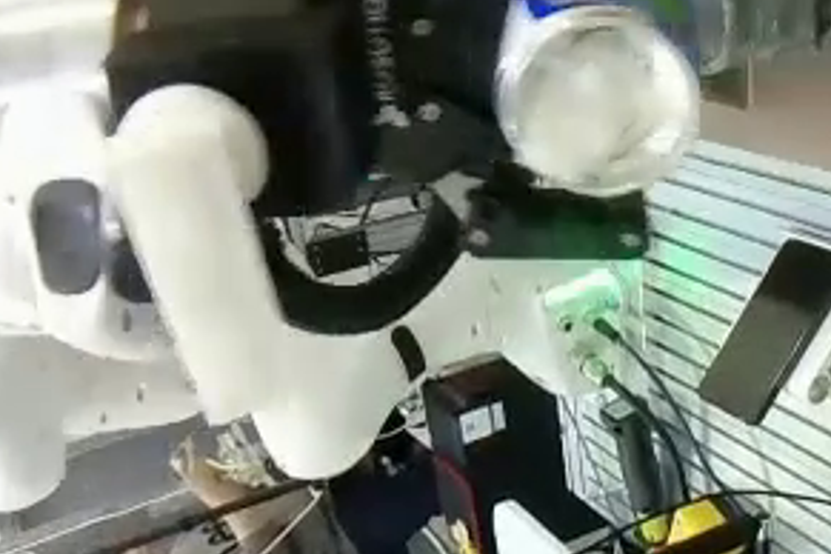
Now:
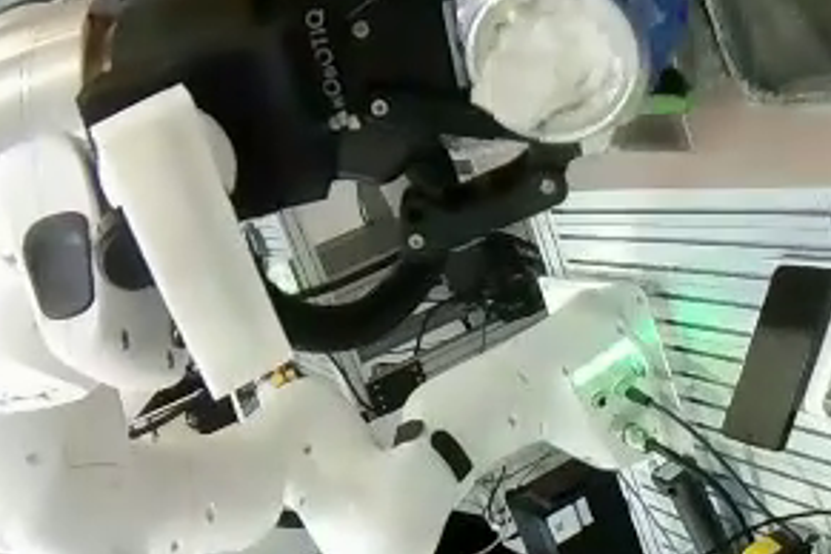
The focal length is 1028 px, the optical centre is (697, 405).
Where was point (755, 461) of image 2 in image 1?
[710, 420]
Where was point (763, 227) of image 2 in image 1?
[785, 196]
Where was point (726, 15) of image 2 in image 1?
out of view
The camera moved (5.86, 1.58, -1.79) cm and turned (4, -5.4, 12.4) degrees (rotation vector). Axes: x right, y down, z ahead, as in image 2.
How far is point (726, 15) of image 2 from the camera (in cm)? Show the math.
In image 1: out of view, so can't triangulate
Depth ≈ 42.5 cm
